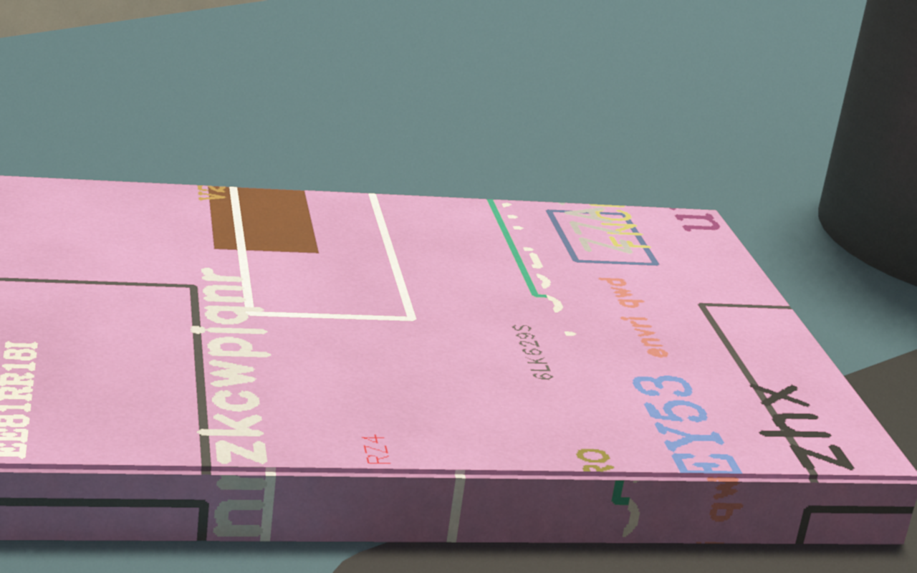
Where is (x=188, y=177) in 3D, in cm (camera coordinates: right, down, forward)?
(-6.6, -2.7, 41.2)

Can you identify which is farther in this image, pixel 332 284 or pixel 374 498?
pixel 332 284

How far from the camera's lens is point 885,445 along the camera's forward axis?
30.3cm

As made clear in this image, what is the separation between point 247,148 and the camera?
43.5 cm

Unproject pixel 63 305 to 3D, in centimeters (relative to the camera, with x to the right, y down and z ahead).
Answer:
(-7.4, 0.4, 31.3)

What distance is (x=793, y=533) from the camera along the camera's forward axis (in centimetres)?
29.4

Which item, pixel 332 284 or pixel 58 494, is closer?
pixel 58 494

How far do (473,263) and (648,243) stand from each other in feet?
0.15

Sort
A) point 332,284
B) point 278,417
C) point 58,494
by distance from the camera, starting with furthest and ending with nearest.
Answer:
point 332,284 > point 278,417 > point 58,494

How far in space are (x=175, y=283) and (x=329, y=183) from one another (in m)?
0.10

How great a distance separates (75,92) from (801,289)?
0.664 ft

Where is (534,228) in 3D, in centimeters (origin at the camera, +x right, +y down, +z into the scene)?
(1.7, -1.3, 37.4)

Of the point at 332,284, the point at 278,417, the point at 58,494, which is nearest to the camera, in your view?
the point at 58,494

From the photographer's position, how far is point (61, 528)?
26.8 cm

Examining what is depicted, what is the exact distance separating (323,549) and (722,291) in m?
0.12

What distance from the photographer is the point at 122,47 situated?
0.50m

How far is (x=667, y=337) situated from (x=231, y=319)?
0.09 m

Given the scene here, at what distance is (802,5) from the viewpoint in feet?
2.10

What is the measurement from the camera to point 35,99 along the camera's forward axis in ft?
1.47

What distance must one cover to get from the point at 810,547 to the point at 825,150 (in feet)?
0.72

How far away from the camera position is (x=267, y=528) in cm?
27.5

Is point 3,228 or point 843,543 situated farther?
point 3,228

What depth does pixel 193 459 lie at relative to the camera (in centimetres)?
27.0
